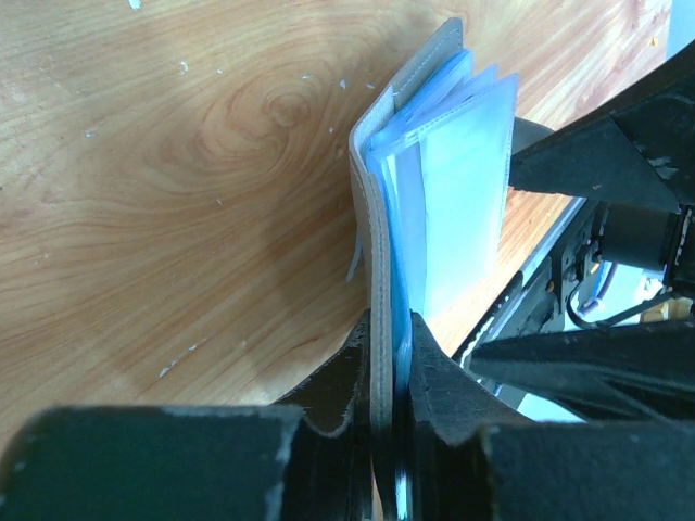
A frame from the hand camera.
Prompt: Taking depth into account, what's the distance between the spot at pixel (156, 190) and the spot at pixel (250, 284)? Report lengths in millimeters.
Response: Approximately 41 mm.

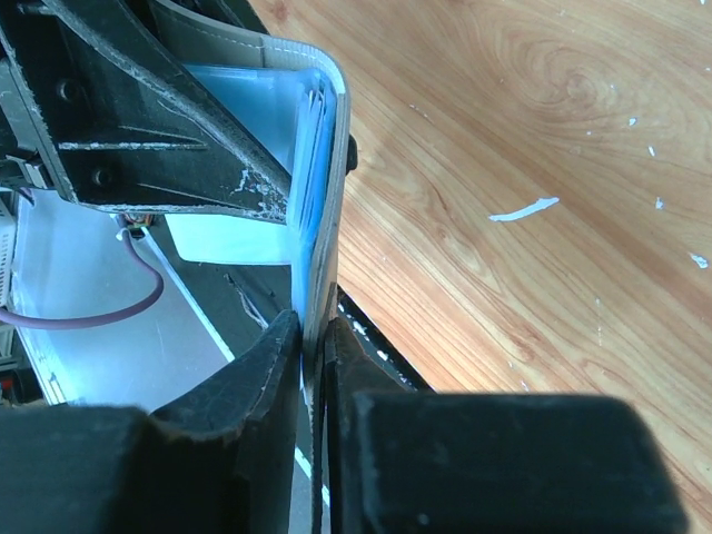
Prompt: Taking depth into account, what's the distance between the spot at pixel (685, 42) and the spot at pixel (246, 338)? Report lengths in millimeters.
Response: Approximately 320 mm.

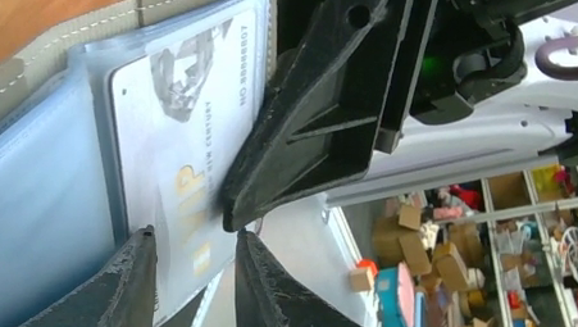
Prompt: Taking depth into account, what's the distance between the spot at pixel (94, 87) and the spot at pixel (376, 92)? Report lengths in millimeters.
Response: Approximately 124 mm.

